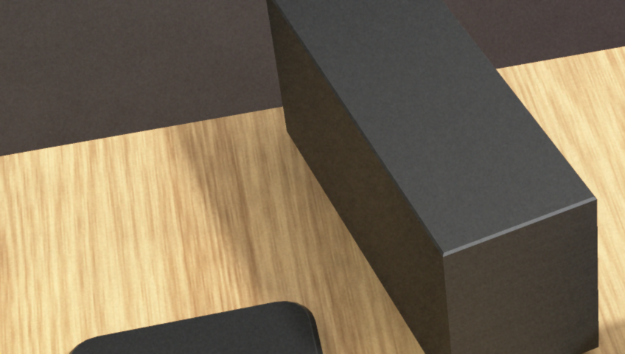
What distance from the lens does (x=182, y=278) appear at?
60.9 centimetres

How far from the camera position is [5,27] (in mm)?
831

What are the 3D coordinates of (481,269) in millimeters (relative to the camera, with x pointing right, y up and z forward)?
(45, -25, 528)

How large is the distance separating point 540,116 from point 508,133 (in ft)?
0.320

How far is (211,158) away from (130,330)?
0.085 meters

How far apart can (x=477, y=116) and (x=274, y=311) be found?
85 mm

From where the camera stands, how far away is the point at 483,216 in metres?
0.528

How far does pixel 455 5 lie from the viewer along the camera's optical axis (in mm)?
857

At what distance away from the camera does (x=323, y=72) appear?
1.897 ft

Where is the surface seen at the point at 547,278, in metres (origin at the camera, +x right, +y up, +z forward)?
(0.065, -0.028, 0.541)

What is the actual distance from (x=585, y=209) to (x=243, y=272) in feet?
0.409

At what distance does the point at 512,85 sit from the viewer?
65.8cm

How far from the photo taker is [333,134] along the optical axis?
23.23 inches

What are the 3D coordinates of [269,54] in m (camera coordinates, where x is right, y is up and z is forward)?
(-0.019, 0.054, 0.861)

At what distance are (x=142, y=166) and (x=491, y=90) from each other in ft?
0.453

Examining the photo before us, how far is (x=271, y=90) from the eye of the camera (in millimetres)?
875

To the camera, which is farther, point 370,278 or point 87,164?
point 87,164

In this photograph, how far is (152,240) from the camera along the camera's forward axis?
2.043 feet

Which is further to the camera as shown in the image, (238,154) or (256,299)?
(238,154)

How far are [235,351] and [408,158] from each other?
0.079m

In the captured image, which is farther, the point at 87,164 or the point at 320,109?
the point at 87,164
